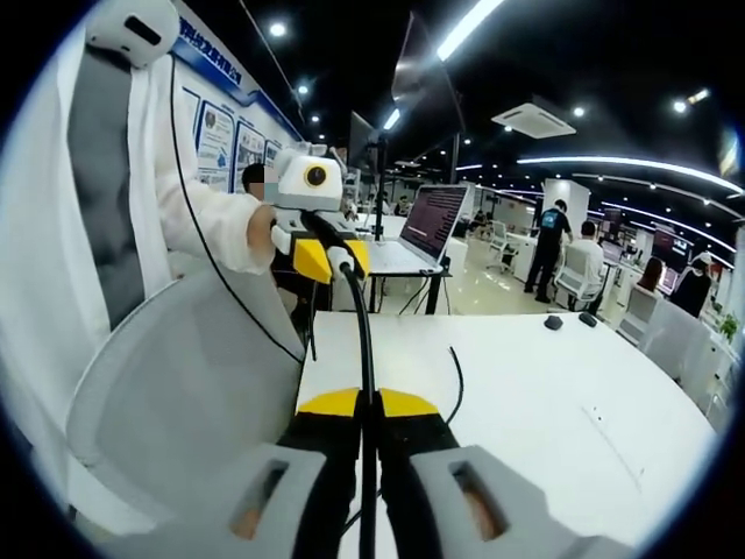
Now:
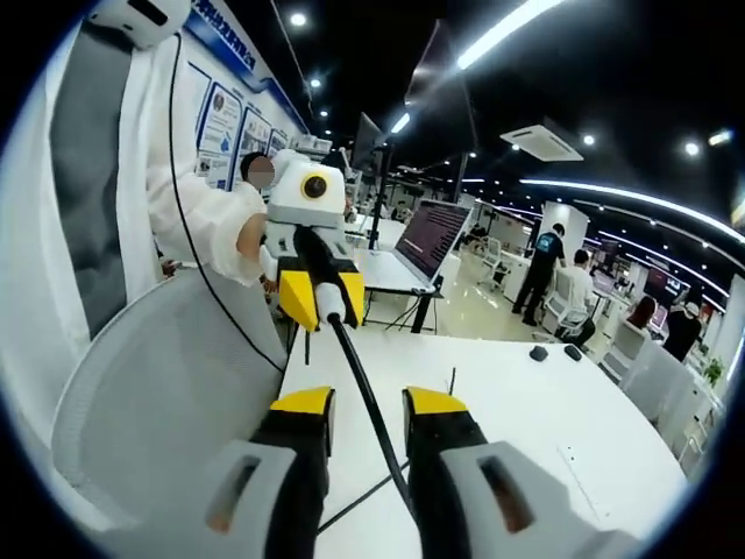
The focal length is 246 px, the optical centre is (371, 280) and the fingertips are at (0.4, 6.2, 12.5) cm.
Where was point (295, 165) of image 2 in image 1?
[296, 159]
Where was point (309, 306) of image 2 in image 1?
[323, 263]
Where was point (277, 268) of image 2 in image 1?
[290, 240]
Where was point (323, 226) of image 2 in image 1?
[325, 210]
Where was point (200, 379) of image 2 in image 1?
[220, 369]
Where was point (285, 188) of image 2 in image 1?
[290, 178]
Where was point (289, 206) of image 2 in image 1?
[294, 194]
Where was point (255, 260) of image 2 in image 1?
[266, 245]
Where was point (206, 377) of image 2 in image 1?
[226, 367]
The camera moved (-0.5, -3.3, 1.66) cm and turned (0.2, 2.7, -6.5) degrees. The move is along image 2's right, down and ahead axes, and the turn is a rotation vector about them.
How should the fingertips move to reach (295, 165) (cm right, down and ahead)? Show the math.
In image 1: (296, 159)
Lens distortion: too large to triangulate
Depth by eye ≈ 21.3 cm
Right of the camera ≈ -7.5 cm
Down from the camera ≈ -11.2 cm
From the fingertips = (right, down, depth) - fingertips = (-7.5, -11.2, 21.3) - (0.4, 6.2, 12.5) = (-7.9, -17.4, 8.8) cm
Would closing now pinch that exact spot? no
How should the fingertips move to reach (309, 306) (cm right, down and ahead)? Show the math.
In image 1: (323, 263)
Lens distortion: small
With the camera's turn undone = (323, 263) rotated by (-0.2, -2.7, 6.5) degrees = (313, 258)
Parallax in y = 258 - 306 = -48 px
Pixels from centre = 258 - 280 = -22 px
Depth = (focal length · move down - pixels from centre · move ahead) / parallax = (246 · (-3.3) - (-22) · 1.66) / (-48) = (-811.8 - (-36.52)) / (-48) = -775.28 / (-48) = 16.2 cm
Right of the camera ≈ -4.3 cm
Down from the camera ≈ 1.8 cm
From the fingertips = (right, down, depth) - fingertips = (-4.3, 1.8, 16.2) - (0.4, 6.2, 12.5) = (-4.7, -4.4, 3.7) cm
Would closing now pinch that exact spot? no
